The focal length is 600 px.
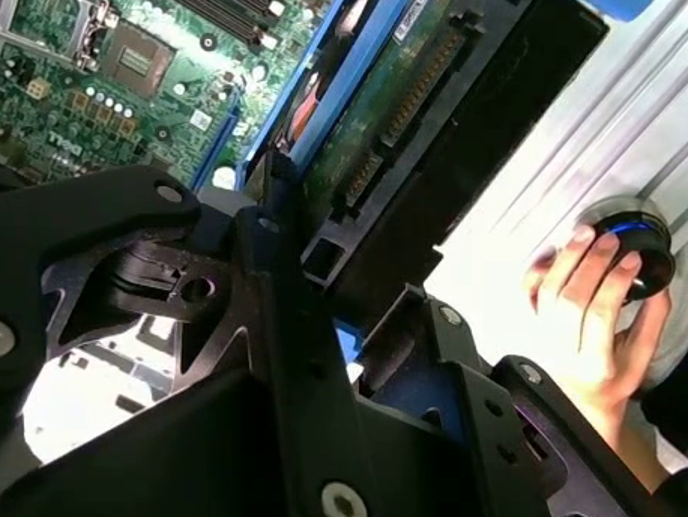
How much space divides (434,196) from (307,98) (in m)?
0.075

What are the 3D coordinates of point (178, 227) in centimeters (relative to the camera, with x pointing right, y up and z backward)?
(-3.0, 0.6, -10.4)

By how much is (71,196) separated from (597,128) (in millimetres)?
429

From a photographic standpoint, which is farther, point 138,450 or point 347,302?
point 347,302

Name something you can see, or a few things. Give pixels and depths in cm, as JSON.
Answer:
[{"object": "disk", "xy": [410, 110], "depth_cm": 12.2}]

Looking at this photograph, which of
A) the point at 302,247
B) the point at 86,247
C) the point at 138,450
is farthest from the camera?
the point at 302,247

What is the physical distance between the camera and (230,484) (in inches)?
2.71

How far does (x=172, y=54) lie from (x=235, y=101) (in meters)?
0.053

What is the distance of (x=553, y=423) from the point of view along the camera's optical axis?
115 millimetres

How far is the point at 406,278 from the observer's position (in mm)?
138

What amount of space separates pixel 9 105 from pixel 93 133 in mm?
64

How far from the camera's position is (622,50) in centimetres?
42.1

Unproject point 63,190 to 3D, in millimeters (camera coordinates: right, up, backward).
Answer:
(-45, 11, -92)

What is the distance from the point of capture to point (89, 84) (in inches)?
16.14

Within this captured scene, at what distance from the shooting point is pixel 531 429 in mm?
118

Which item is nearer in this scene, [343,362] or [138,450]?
[138,450]

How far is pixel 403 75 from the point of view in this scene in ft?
0.407

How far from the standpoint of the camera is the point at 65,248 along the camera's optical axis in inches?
3.24
